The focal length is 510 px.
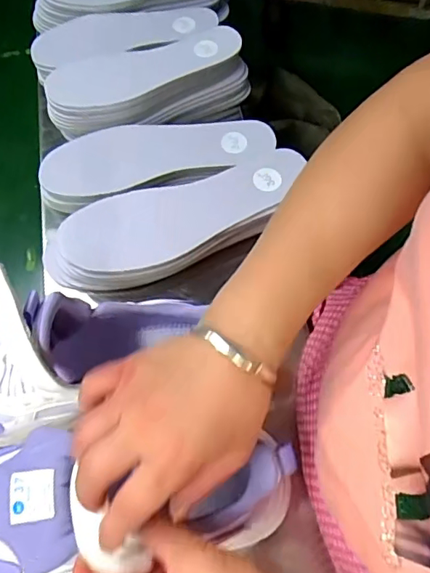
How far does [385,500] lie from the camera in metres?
0.266

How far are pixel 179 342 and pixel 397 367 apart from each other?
0.373 feet

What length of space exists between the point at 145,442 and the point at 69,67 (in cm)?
43.1

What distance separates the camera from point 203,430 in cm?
26.6

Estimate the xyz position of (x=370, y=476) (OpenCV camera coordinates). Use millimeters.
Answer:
(75, 91, 274)

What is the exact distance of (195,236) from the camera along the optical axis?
446mm

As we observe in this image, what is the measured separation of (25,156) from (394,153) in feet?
1.491

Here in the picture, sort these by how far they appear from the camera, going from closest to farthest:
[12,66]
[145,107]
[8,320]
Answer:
1. [8,320]
2. [145,107]
3. [12,66]

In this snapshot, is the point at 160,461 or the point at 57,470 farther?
the point at 57,470

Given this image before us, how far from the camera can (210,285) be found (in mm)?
527

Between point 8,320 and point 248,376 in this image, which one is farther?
point 8,320

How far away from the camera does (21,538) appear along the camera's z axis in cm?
32.2

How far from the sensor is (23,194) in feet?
1.865

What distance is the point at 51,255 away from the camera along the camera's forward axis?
0.469m

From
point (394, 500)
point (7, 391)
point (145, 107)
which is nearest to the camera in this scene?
point (394, 500)

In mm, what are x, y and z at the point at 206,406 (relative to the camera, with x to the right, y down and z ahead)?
(-5, 59, 270)

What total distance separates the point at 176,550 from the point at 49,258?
0.282 m

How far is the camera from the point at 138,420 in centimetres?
27.6

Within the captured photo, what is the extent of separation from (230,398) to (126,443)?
0.189 feet

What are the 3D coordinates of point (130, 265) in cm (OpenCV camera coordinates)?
(-7.4, -2.0, 43.7)

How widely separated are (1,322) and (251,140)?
31.1cm

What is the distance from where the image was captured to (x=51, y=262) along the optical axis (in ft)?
1.545

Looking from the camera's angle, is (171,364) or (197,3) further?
(197,3)
